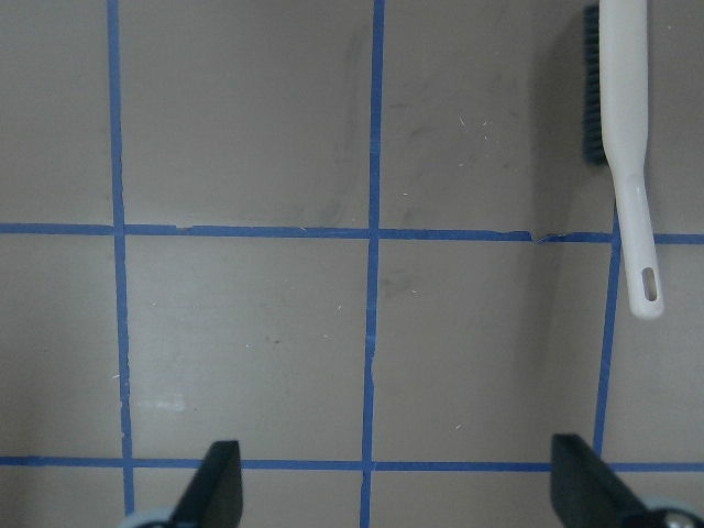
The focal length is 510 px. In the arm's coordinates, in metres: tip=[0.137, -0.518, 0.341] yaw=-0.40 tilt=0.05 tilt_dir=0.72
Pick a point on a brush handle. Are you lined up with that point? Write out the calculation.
Brush handle: at (622, 17)
Spot straight below the gripper: (362, 304)
Error right in the image ≈ 0.218 m
Error up in the image ≈ 0.243 m
Image right, in the arm's axes = (cos(yaw), sin(yaw)) = (cos(-0.40), sin(-0.40)) = (0.921, -0.389)
Image up, in the arm's axes = (-sin(yaw), cos(yaw)) = (0.389, 0.921)
Move = error right · image right + error up · image up = 0.218 · (0.921, -0.389) + 0.243 · (0.389, 0.921) = (0.295, 0.139) m
New position = tip + move = (0.137, -0.518) + (0.295, 0.139) = (0.432, -0.379) m
Distance to move = √(0.295² + 0.139²) = 0.326 m
Lined up (within 0.02 m)? 0.326 ≥ 0.02, so no
